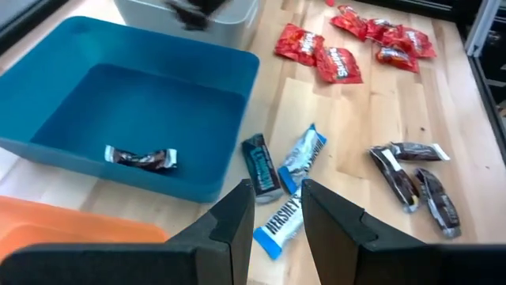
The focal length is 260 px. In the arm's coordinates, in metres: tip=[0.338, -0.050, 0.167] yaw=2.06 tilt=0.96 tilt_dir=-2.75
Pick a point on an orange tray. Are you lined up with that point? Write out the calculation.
Orange tray: pixel (44, 217)
Where the gripper would land if lowered straight down: (243, 264)
Error right in the picture ≈ -0.170 m
Error up in the picture ≈ 0.024 m
Picture right, in the arm's axes = (cos(yaw), sin(yaw)) = (cos(2.06), sin(2.06)) = (-0.470, 0.883)
Picture up, in the arm's axes = (-sin(yaw), cos(yaw)) = (-0.883, -0.470)
Move = error right × picture right + error up × picture up = -0.170 × (-0.470, 0.883) + 0.024 × (-0.883, -0.470) = (0.059, -0.161) m
Goal = tip + move = (0.338, -0.050) + (0.059, -0.161) = (0.397, -0.211) m
Length of the move = √(0.059² + (-0.161)²) = 0.171 m
Lined up (within 0.02 m)? 0.171 ≥ 0.02, so no
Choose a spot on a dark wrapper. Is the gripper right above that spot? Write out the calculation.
Dark wrapper: pixel (399, 181)
Where the gripper would land if lowered straight down: (243, 264)
Error right in the picture ≈ 0.183 m
Error up in the picture ≈ 0.091 m
Picture right, in the arm's axes = (cos(yaw), sin(yaw)) = (cos(2.06), sin(2.06)) = (-0.470, 0.883)
Picture up, in the arm's axes = (-sin(yaw), cos(yaw)) = (-0.883, -0.470)
Move = error right × picture right + error up × picture up = 0.183 × (-0.470, 0.883) + 0.091 × (-0.883, -0.470) = (-0.166, 0.119) m
Goal = tip + move = (0.338, -0.050) + (-0.166, 0.119) = (0.172, 0.069) m
Length of the move = √((-0.166)² + 0.119²) = 0.204 m
Lined up (within 0.02 m)? 0.204 ≥ 0.02, so no
